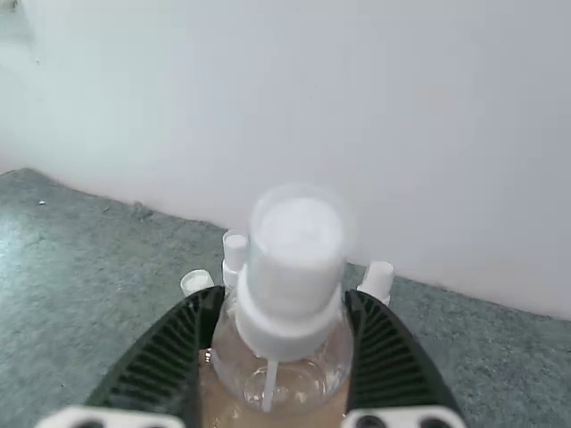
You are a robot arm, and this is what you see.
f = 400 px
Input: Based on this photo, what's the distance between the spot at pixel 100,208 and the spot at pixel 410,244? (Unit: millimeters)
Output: 426 millimeters
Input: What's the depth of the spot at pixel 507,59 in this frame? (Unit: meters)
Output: 0.329 meters
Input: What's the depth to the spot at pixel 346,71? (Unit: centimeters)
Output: 38.0 centimeters
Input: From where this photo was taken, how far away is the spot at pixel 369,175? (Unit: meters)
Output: 0.431 meters
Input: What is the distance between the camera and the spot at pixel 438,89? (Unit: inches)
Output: 14.2 inches
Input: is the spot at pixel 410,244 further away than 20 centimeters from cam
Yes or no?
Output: Yes
